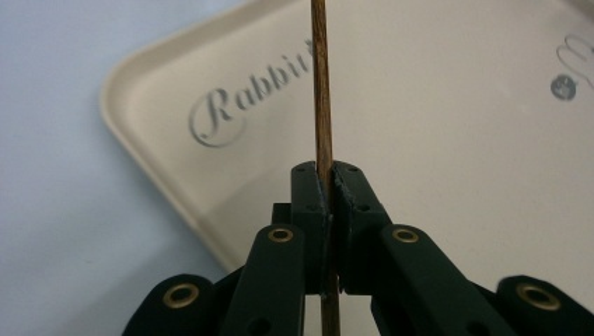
Operator: Depth comparison between the point at <345, 70> and the point at <321, 104>: which is farther?
(a) the point at <345, 70>
(b) the point at <321, 104>
Robot: a
Operator: Compute the norm of the vector from the point at <345, 70> to the point at <93, 275>.
(a) 5.0 cm
(b) 9.3 cm
(c) 2.7 cm
(d) 17.3 cm
Robot: d
Operator: Could you estimate how far the point at <93, 275> is from the camera?
(a) 42.2 cm
(b) 12.3 cm
(c) 6.7 cm
(d) 22.8 cm
Robot: b
Operator: Is the camera closer to the point at <366, 268> than to the point at <121, 94>?
(a) Yes
(b) No
Robot: a
Operator: the camera and the point at <198, 252> more than 9 cm apart?
(a) Yes
(b) No
Robot: a
Operator: What's the depth to the point at <230, 177>?
(a) 15.0 cm
(b) 8.2 cm
Robot: a
Operator: What's the distance between the point at <321, 104> and the point at <121, 94>?
(a) 11.1 cm
(b) 22.2 cm
Robot: a
